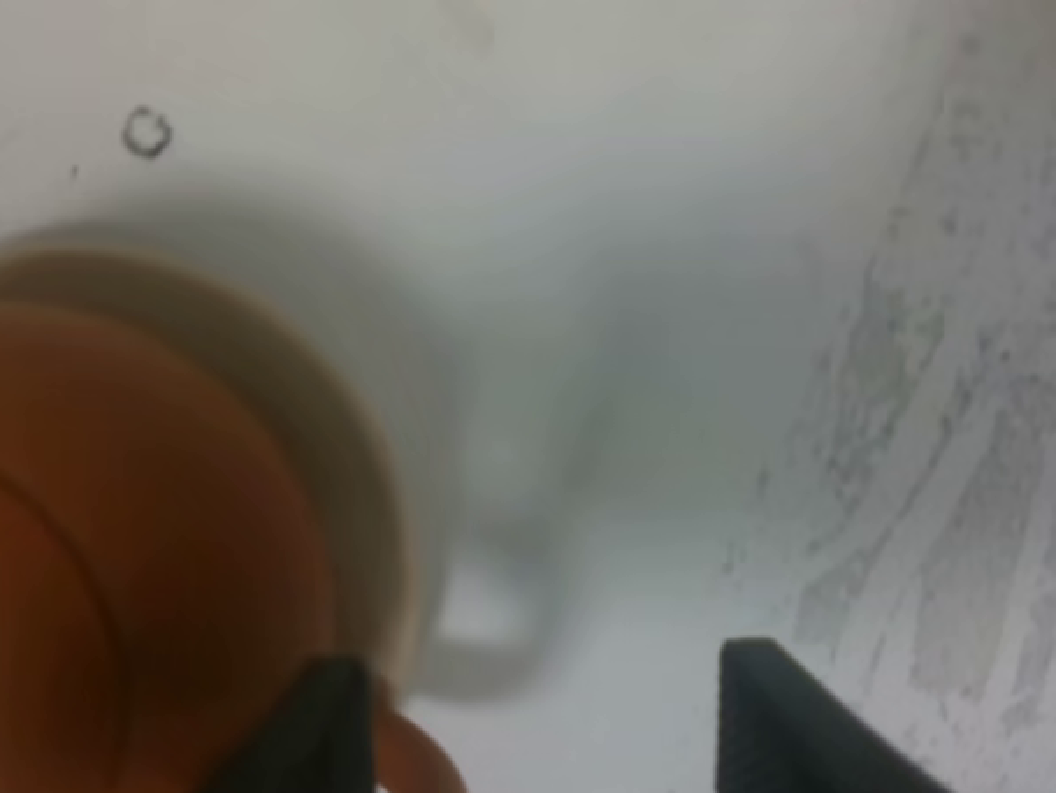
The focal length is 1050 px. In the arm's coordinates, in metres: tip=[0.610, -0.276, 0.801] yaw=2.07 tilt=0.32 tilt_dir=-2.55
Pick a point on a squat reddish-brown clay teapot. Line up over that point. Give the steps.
Squat reddish-brown clay teapot: pixel (127, 582)
Spot straight below the gripper: (528, 588)
Gap right in the picture ≈ -0.047 m
Gap up in the picture ≈ 0.013 m
Picture right, in the arm's axes = (cos(yaw), sin(yaw)) = (cos(2.07), sin(2.07)) = (-0.479, 0.878)
Picture up, in the arm's axes = (-sin(yaw), cos(yaw)) = (-0.878, -0.479)
Move = gap right · picture right + gap up · picture up = -0.047 · (-0.479, 0.878) + 0.013 · (-0.878, -0.479) = (0.011, -0.047) m
Goal = tip + move = (0.610, -0.276) + (0.011, -0.047) = (0.621, -0.323) m
Length of the move = √(0.011² + (-0.047)²) = 0.048 m
Lined up before moving (within 0.02 m)? 0.048 ≥ 0.02, so no
